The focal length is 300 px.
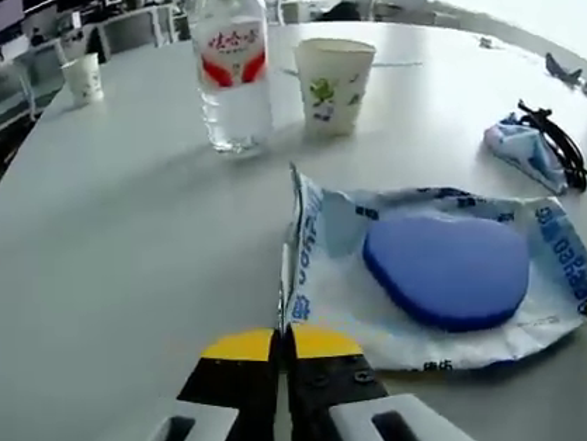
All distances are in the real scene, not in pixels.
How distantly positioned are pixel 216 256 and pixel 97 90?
1.432 feet

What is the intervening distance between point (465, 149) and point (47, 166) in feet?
1.475

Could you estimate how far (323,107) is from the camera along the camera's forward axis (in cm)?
24.7

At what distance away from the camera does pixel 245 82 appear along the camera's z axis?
0.635 ft

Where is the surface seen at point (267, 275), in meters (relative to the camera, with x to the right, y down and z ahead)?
(-0.014, 0.030, 0.157)

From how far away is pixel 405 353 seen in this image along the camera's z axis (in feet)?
0.368

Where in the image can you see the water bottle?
[228,45]

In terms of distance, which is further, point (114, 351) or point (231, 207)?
point (231, 207)

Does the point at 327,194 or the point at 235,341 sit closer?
the point at 235,341

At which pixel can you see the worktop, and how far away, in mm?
(117, 261), 161 mm

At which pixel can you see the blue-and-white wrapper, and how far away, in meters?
[434, 277], 0.137 meters

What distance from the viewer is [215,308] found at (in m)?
0.142

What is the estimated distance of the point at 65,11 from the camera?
169.8 cm

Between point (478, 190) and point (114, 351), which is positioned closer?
point (114, 351)

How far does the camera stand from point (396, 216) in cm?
17.2

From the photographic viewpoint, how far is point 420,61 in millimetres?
507

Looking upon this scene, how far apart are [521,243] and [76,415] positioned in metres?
0.264

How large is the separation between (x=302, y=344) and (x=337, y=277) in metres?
0.058

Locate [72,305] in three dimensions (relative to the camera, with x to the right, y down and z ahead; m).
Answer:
(-0.128, 0.053, 0.135)

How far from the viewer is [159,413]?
0.056m
